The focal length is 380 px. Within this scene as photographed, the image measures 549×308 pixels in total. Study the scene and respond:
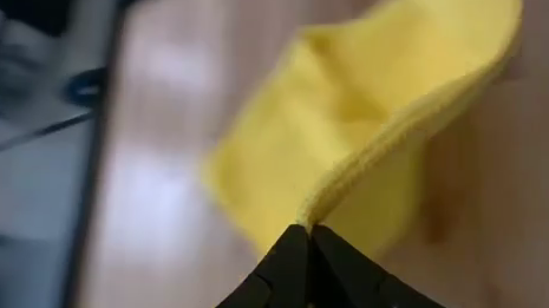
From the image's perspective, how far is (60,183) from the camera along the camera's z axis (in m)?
2.539

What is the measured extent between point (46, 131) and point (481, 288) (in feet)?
10.737

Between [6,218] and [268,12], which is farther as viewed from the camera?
[6,218]

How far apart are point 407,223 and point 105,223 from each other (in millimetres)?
411

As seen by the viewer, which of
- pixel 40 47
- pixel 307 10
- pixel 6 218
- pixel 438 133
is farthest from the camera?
pixel 40 47

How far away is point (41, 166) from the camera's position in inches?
109.26

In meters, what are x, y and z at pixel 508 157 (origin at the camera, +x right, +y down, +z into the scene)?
(0.165, 0.003, 0.266)

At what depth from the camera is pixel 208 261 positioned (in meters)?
0.397

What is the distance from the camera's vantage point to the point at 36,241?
2.491 meters

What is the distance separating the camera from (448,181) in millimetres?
285

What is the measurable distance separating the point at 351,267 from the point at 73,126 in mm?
2968

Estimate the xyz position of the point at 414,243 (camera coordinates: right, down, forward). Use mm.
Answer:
(106, 68, 284)

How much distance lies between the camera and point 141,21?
25.33 inches

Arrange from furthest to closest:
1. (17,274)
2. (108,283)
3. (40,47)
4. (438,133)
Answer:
(40,47) > (17,274) > (108,283) > (438,133)

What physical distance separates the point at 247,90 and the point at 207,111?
0.063m

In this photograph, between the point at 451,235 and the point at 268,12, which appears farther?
the point at 268,12

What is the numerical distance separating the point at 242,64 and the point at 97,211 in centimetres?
29.9

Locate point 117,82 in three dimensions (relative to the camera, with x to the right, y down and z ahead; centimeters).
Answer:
(-25.4, -11.6, 62.9)

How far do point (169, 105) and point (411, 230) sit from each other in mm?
361

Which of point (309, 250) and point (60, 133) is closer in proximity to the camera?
point (309, 250)

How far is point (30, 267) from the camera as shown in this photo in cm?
243.8

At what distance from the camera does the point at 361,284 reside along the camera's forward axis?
68mm

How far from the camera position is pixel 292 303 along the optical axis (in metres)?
0.061
